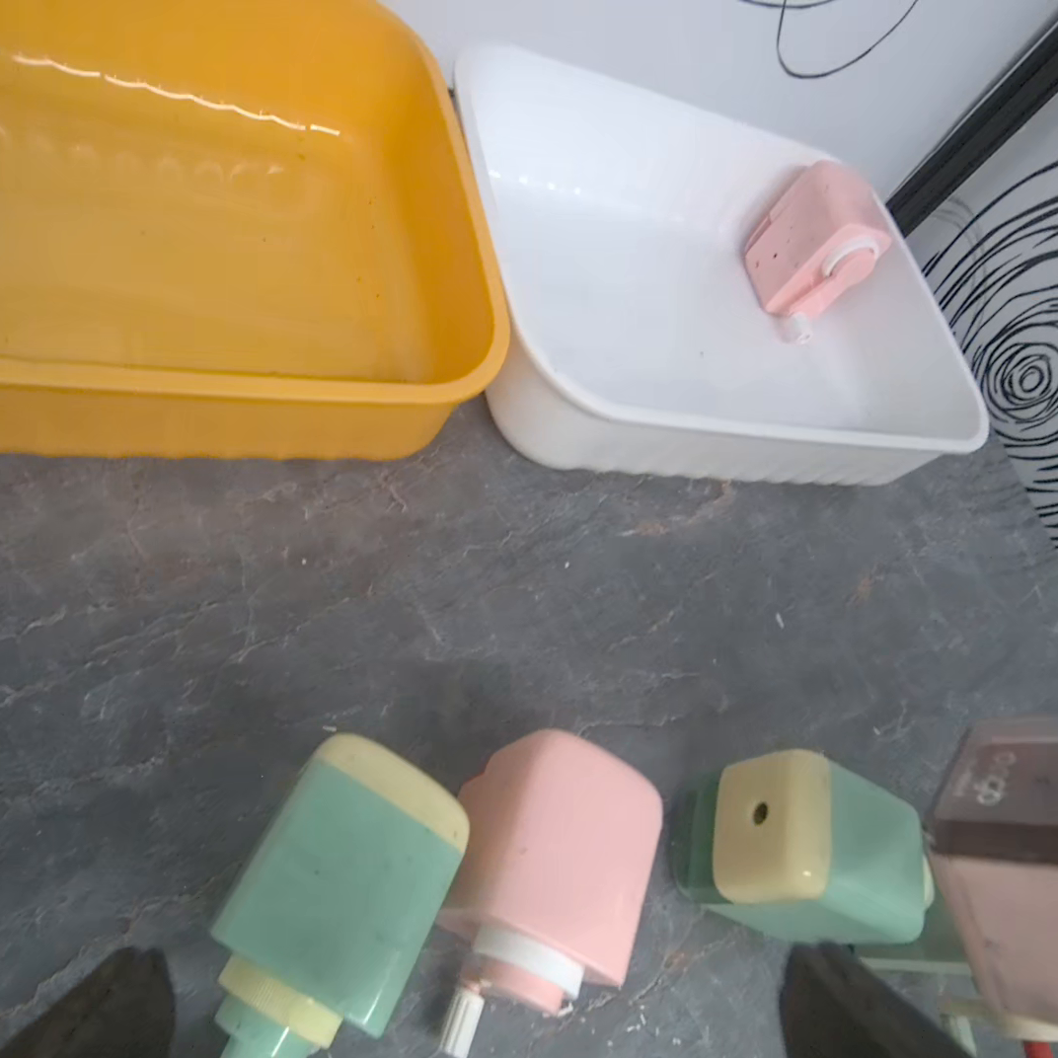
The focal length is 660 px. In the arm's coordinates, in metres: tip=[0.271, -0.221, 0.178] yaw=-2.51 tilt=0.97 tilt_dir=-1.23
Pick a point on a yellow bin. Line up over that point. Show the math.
Yellow bin: at (87, 228)
Going straight down, the gripper lands at: (333, 958)
Offset right in the picture: about -0.127 m
Offset up in the picture: about 0.290 m
Picture right, in the arm's axes = (cos(yaw), sin(yaw)) = (cos(-2.51), sin(-2.51)) = (-0.807, -0.590)
Picture up, in the arm's axes = (-sin(yaw), cos(yaw)) = (0.590, -0.807)
Move = offset right * picture right + offset up * picture up = -0.127 * (-0.807, -0.590) + 0.290 * (0.590, -0.807) = (0.274, -0.159) m
New position = tip + move = (0.271, -0.221) + (0.274, -0.159) = (0.545, -0.380) m
Length of the move = sqrt(0.274^2 + (-0.159)^2) = 0.317 m
Lined up before moving (within 0.02 m)? 0.317 >= 0.02, so no
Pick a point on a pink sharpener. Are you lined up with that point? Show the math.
Pink sharpener: at (561, 807)
Going straight down, the gripper lands at: (333, 958)
Offset right in the picture: about 0.071 m
Offset up in the picture: about 0.040 m
Picture right, in the arm's axes = (cos(yaw), sin(yaw)) = (cos(-2.51), sin(-2.51)) = (-0.807, -0.590)
Picture up, in the arm's axes = (-sin(yaw), cos(yaw)) = (0.590, -0.807)
Move = offset right * picture right + offset up * picture up = 0.071 * (-0.807, -0.590) + 0.040 * (0.590, -0.807) = (-0.034, -0.074) m
New position = tip + move = (0.271, -0.221) + (-0.034, -0.074) = (0.237, -0.295) m
Length of the move = sqrt((-0.034)^2 + (-0.074)^2) = 0.081 m
Lined up (within 0.02 m)? 0.081 >= 0.02, so no
